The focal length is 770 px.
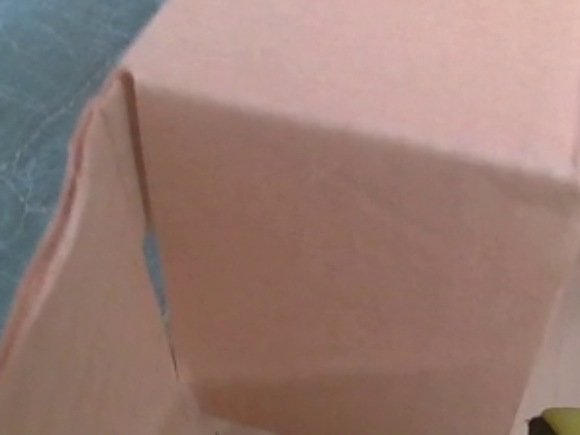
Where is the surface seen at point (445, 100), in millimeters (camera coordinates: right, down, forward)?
(12, -9, 57)

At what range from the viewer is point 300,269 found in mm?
65

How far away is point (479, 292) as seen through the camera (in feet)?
0.20

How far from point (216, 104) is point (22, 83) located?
15.5 centimetres

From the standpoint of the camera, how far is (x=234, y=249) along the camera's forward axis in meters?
0.07

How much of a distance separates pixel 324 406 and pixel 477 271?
24mm

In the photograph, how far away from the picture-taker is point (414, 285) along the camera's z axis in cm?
6.2

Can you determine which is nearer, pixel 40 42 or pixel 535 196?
pixel 535 196

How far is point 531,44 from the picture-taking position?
0.205ft

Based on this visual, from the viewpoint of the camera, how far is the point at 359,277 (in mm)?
63

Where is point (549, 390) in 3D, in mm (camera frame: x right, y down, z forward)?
(59, 39, 173)

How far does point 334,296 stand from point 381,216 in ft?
0.03

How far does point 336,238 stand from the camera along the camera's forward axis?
0.202 ft

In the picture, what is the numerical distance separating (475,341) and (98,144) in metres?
0.03

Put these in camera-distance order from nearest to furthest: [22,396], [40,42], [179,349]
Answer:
[22,396] < [179,349] < [40,42]

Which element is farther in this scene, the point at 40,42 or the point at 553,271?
the point at 40,42

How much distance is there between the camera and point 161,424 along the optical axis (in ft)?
0.26

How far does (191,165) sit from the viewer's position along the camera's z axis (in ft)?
0.20

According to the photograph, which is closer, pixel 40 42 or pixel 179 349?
pixel 179 349

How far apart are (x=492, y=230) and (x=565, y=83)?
14mm

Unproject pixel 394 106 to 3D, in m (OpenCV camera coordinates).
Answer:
(0.008, -0.008, 0.057)

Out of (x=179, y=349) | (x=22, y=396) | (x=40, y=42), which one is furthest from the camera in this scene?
(x=40, y=42)
